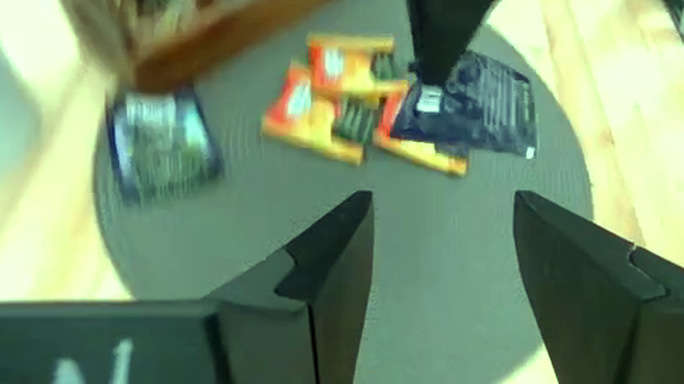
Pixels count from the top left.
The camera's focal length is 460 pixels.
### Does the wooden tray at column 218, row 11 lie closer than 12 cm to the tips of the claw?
no

